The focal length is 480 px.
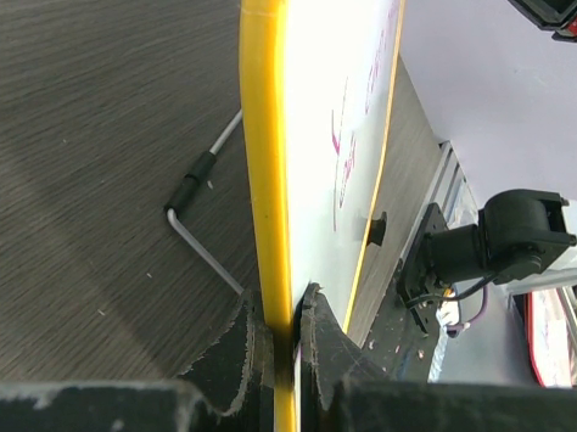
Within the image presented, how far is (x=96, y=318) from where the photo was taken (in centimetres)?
22.1

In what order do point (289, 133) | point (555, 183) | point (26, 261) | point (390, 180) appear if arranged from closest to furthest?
1. point (289, 133)
2. point (26, 261)
3. point (390, 180)
4. point (555, 183)

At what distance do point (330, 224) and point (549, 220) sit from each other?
1.298 ft

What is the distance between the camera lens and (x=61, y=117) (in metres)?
0.238

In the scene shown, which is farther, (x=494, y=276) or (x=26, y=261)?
(x=494, y=276)

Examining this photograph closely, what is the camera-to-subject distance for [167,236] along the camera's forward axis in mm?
269

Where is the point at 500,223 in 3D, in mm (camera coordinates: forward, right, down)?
(488, 219, 8)

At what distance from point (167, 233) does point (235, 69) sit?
0.521 feet

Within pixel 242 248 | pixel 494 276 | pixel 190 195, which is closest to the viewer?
pixel 190 195

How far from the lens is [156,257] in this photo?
0.850ft

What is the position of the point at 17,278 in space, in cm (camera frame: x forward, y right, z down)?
(19.9, -11.3, 2.6)

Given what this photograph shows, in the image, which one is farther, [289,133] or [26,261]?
[26,261]

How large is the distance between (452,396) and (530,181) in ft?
2.739

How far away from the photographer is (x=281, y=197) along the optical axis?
9.6cm

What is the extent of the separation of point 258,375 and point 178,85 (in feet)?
0.872

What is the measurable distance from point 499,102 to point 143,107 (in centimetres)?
61.6

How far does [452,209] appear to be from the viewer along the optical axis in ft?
2.320

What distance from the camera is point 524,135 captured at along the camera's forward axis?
0.742 metres

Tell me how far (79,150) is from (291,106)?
0.181m

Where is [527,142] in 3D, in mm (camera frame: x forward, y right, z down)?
(745, 374, -114)

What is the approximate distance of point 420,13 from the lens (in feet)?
2.349

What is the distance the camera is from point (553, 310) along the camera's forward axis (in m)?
0.967

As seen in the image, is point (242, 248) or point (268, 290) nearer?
point (268, 290)
